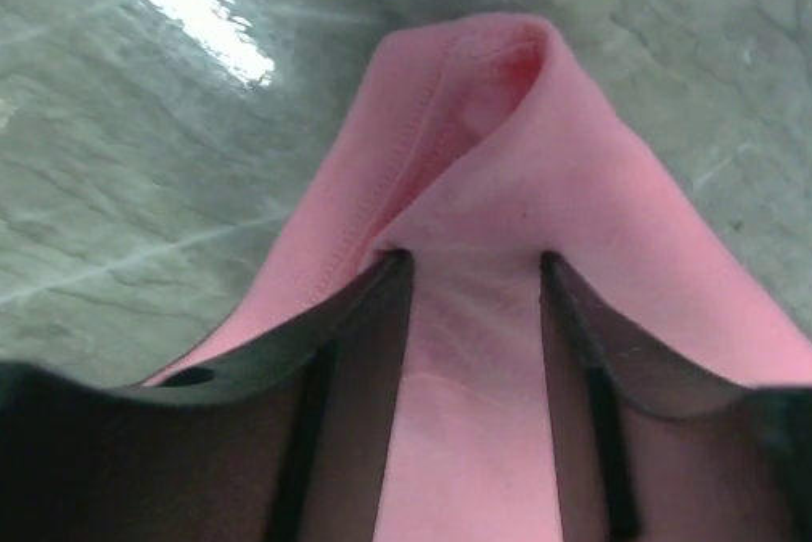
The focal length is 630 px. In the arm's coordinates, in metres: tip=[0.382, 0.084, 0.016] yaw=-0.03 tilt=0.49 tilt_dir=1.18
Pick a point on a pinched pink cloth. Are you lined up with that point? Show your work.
Pinched pink cloth: at (479, 156)
Where the gripper would land: (471, 259)
Error right in the image ≈ 0.002 m
Error up in the image ≈ 0.027 m
Image right, in the arm's axes = (cos(yaw), sin(yaw)) = (cos(-0.03), sin(-0.03)) = (1.000, -0.030)
Image up, in the arm's axes = (-sin(yaw), cos(yaw)) = (0.030, 1.000)
Move = error right · image right + error up · image up = 0.002 · (1.000, -0.030) + 0.027 · (0.030, 1.000) = (0.003, 0.027) m
New position = tip + move = (0.382, 0.084) + (0.003, 0.027) = (0.385, 0.111) m
Length of the move = √(0.003² + 0.027²) = 0.027 m
Lined up (within 0.02 m)? 0.027 ≥ 0.02, so no
